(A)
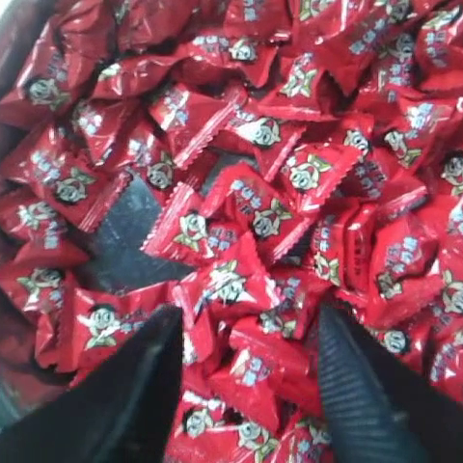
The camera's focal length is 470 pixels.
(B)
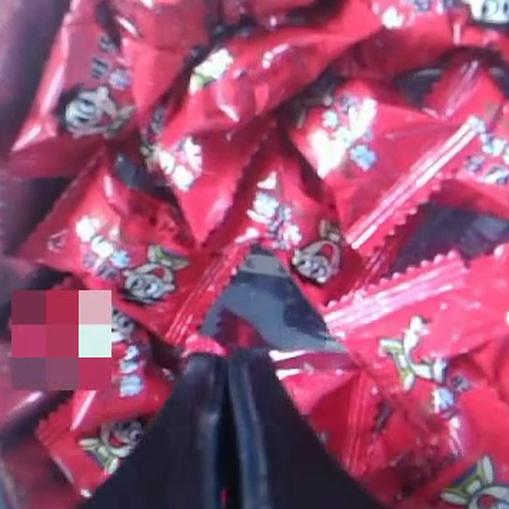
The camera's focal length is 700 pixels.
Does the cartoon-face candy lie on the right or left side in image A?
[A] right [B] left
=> [A] right
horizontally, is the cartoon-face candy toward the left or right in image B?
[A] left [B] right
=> [A] left
